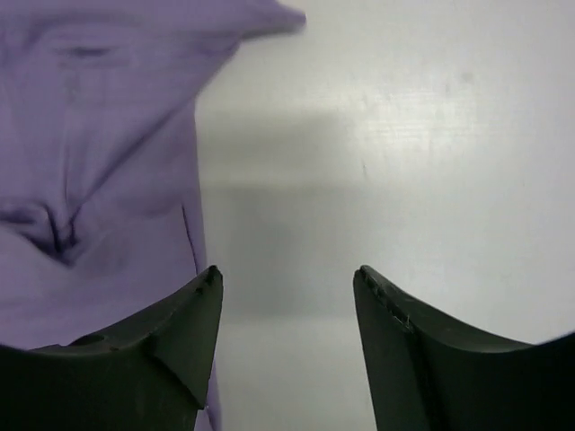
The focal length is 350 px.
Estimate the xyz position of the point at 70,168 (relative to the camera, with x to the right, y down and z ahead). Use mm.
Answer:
(-146, -33, 230)

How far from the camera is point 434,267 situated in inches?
9.26

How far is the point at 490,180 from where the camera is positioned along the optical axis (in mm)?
220

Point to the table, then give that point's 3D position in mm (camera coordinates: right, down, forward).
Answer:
(431, 206), at (90, -7, 226)

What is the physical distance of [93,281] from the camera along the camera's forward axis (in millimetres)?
249

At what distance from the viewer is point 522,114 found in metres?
0.211

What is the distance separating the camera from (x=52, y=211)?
23.6cm

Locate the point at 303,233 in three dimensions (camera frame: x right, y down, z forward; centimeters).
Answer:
(0.8, 1.1, 23.6)

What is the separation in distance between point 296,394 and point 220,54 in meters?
0.242

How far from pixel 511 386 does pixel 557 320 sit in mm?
246

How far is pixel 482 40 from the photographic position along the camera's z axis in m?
0.203

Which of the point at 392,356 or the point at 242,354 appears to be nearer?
the point at 392,356

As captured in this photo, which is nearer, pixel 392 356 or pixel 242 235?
pixel 392 356

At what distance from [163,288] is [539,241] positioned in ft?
0.832

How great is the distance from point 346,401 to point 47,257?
0.235 m

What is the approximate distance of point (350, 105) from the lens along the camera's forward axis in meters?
0.216

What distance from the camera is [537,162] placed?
8.51 inches

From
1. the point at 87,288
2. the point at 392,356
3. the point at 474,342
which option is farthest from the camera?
the point at 87,288
